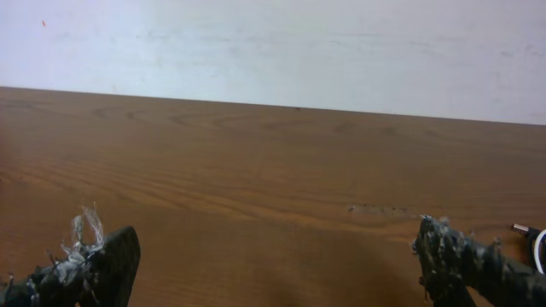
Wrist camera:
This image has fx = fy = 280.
Seen from the camera, pixel [232, 83] lies at a depth of 63.0 cm.
Seen from the camera, the pale wall at [273, 43] lies at a depth of 56.6 cm.
Seen from the camera, pixel [313, 263] lies at a depth of 28.1 cm.
Seen from the camera, pixel [27, 104] lies at a depth of 65.6 cm.
Seen from the camera, pixel [182, 223] lies at a depth of 32.9 cm.
